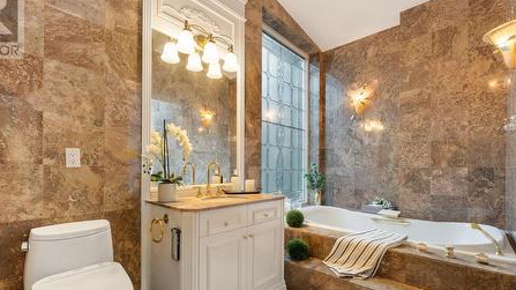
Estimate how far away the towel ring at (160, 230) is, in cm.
164.6
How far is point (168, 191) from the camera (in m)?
1.68
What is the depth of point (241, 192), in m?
2.21
